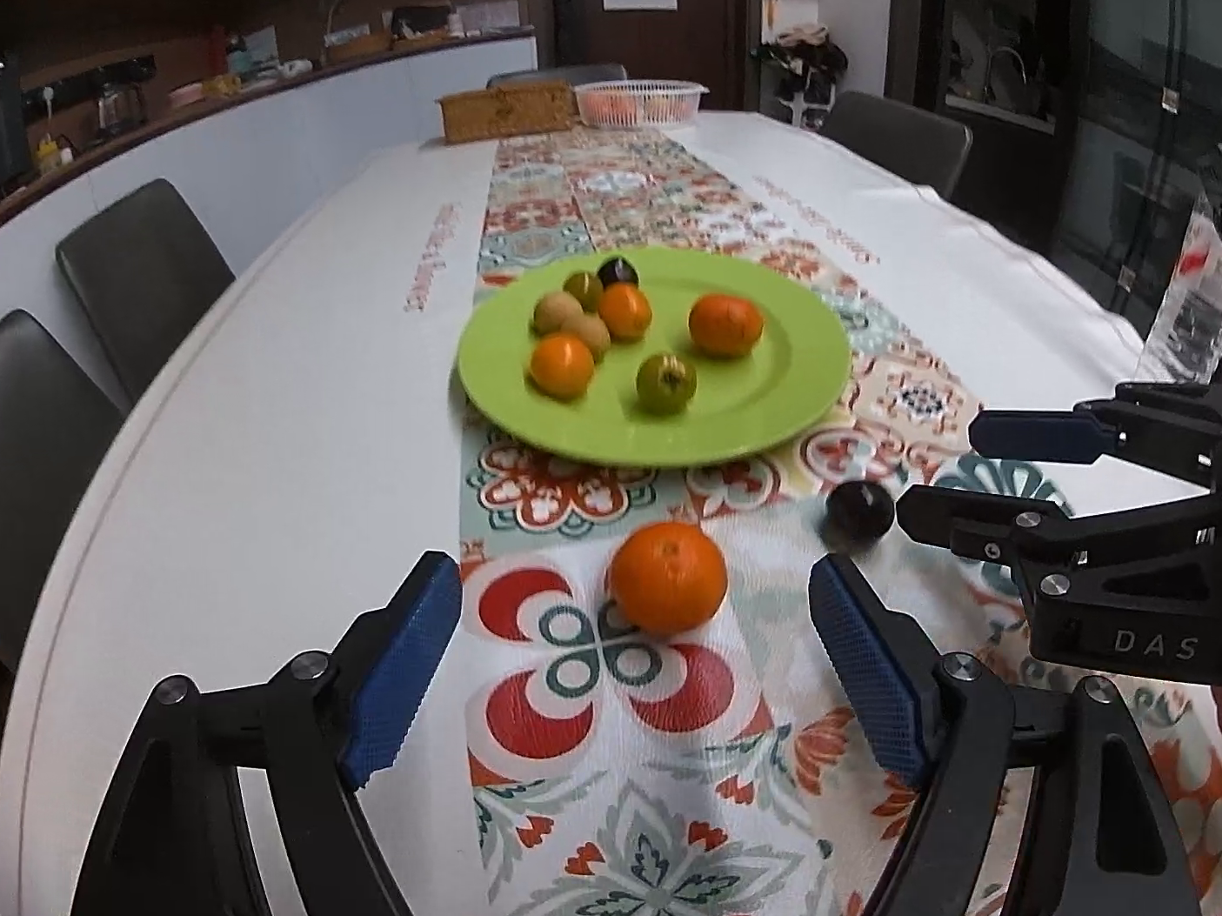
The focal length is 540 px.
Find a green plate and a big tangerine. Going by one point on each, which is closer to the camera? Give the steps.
Green plate: pixel (754, 401), depth ≈ 25.6 cm
Big tangerine: pixel (667, 578), depth ≈ 16.0 cm
Depths: 16.0 < 25.6
Answer: big tangerine
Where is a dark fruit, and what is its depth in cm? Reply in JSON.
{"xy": [860, 511], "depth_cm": 19.1}
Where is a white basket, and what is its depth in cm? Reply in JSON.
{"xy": [604, 103], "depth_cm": 87.6}
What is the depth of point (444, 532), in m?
0.210
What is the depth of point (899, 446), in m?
0.241
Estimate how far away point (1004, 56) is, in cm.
181.8
